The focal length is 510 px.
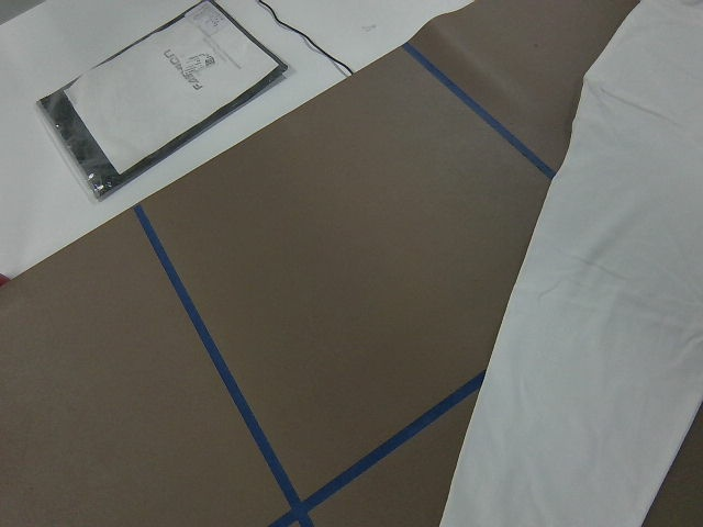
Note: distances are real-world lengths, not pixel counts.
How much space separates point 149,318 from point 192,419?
0.124 m

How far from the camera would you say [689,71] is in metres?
0.585

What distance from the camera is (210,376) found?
51.0 cm

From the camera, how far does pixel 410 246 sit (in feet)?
1.775

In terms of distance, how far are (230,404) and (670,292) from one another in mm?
431

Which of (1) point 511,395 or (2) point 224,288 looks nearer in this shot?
(1) point 511,395

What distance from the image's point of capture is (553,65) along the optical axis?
2.037ft

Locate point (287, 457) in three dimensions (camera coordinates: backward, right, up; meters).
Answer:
(-0.466, -0.059, -0.174)

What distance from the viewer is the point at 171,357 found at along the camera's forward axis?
0.525 meters

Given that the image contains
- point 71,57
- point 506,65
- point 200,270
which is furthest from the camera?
point 71,57

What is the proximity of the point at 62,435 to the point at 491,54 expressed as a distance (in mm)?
649

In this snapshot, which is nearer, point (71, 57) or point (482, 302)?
point (482, 302)

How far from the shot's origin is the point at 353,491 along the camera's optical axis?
445 mm

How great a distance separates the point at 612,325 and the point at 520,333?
0.084 metres

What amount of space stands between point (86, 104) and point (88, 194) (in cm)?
19.2

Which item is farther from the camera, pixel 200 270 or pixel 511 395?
pixel 200 270

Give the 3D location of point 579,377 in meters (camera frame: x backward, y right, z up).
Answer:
(-0.458, 0.204, -0.099)

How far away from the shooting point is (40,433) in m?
0.510

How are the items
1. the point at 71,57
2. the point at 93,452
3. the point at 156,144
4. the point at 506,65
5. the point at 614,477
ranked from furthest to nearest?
the point at 71,57, the point at 156,144, the point at 506,65, the point at 93,452, the point at 614,477

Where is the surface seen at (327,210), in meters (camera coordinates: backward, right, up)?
(-0.576, -0.027, 0.064)

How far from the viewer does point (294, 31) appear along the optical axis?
0.869m

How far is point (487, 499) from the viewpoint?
427 mm

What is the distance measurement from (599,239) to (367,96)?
32.3 cm
